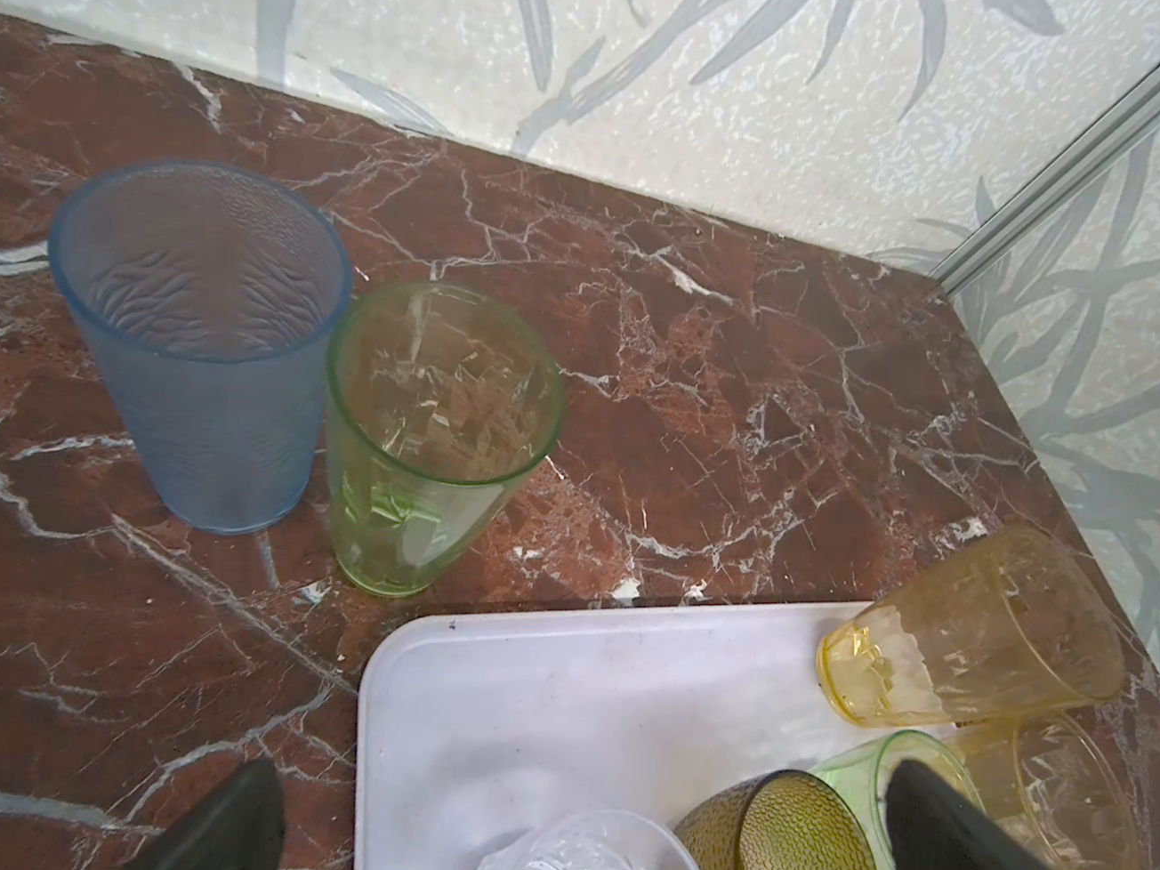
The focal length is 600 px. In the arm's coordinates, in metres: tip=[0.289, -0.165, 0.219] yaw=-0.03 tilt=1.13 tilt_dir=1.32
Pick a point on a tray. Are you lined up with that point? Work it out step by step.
Tray: pixel (525, 717)
Going straight down, the gripper lands at: (378, 863)
Offset right in the image ≈ 0.060 m
Offset up in the image ≈ 0.060 m
Image right, in the arm's axes = (cos(yaw), sin(yaw)) = (cos(-0.03), sin(-0.03)) = (1.000, -0.030)
Image up, in the arm's axes = (-sin(yaw), cos(yaw)) = (0.030, 1.000)
Move = offset right × image right + offset up × image up = 0.060 × (1.000, -0.030) + 0.060 × (0.030, 1.000) = (0.062, 0.058) m
New position = tip + move = (0.289, -0.165) + (0.062, 0.058) = (0.351, -0.107) m
Length of the move = √(0.062² + 0.058²) = 0.085 m
Lined up (within 0.02 m)? 0.085 ≥ 0.02, so no
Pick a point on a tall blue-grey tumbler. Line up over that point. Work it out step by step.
Tall blue-grey tumbler: pixel (198, 261)
Going straight down, the gripper lands at: (378, 863)
Offset right in the image ≈ -0.120 m
Offset up in the image ≈ 0.182 m
Image right, in the arm's axes = (cos(yaw), sin(yaw)) = (cos(-0.03), sin(-0.03)) = (1.000, -0.030)
Image up, in the arm's axes = (-sin(yaw), cos(yaw)) = (0.030, 1.000)
Move = offset right × image right + offset up × image up = -0.120 × (1.000, -0.030) + 0.182 × (0.030, 1.000) = (-0.115, 0.186) m
New position = tip + move = (0.289, -0.165) + (-0.115, 0.186) = (0.174, 0.021) m
Length of the move = √((-0.115)² + 0.186²) = 0.219 m
Lined up before moving (within 0.02 m)? 0.219 ≥ 0.02, so no
